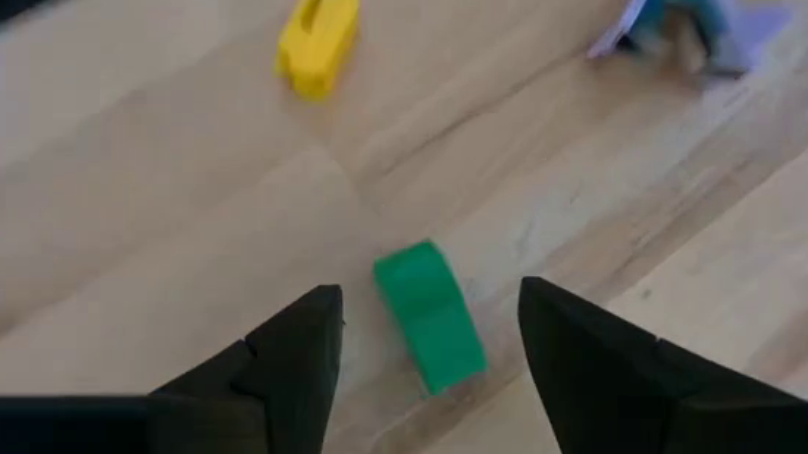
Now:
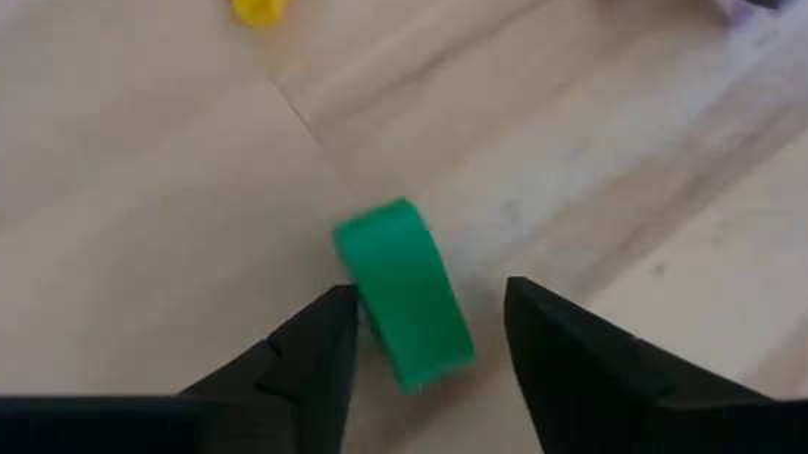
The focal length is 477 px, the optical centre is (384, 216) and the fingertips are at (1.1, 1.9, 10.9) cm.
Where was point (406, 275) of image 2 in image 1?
[430, 300]
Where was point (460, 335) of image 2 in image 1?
[476, 348]
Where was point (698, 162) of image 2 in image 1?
[680, 203]
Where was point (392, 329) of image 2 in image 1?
[422, 345]
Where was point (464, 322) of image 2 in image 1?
[479, 338]
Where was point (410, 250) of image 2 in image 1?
[433, 281]
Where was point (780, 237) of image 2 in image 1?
[755, 265]
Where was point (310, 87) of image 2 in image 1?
[354, 149]
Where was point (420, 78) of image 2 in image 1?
[443, 138]
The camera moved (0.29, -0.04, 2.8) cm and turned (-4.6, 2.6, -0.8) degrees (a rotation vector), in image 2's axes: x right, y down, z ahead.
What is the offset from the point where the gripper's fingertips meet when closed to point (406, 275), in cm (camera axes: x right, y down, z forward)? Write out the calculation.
Same point in image 1: (430, 300)
Lens distortion: small, but the point shifts too little to triangulate reliably
Depth by eye ~ 9.4 cm
Right of the camera = (x - centre x) * depth / focal length = (406 - 384) * 9.4 / 477 = 0.4 cm
Down from the camera = (y - centre y) * depth / focal length = (275 - 216) * 9.4 / 477 = 1.2 cm
From the fingertips = (right, down, depth) - fingertips = (0.4, 1.2, 9.4) - (1.1, 1.9, 10.9) = (-0.7, -0.7, -1.5) cm
Between the fingers? maybe
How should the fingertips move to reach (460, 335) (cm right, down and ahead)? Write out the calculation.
Same point in image 1: (476, 348)
Lens distortion: small
Without the rotation = (476, 348) rotated by (4.6, -2.6, 0.8) degrees = (451, 308)
Disparity in y = 308 - 335 = -27 px
Pixels from centre = 308 - 216 = 92 px
Depth = (focal length * move down - pixels from centre * move ahead) / disparity = (477 * (-0.04) - 92 * 2.8) / (-27) = (-19.08 - 257.6) / (-27) = -276.68 / (-27) = 10.2 cm
Right of the camera = (x - centre x) * depth / focal length = (460 - 384) * 10.2 / 477 = 1.6 cm
Down from the camera = (y - centre y) * depth / focal length = (335 - 216) * 10.2 / 477 = 2.5 cm
From the fingertips = (right, down, depth) - fingertips = (1.6, 2.5, 10.2) - (1.1, 1.9, 10.9) = (0.5, 0.6, -0.7) cm
Between the fingers? yes
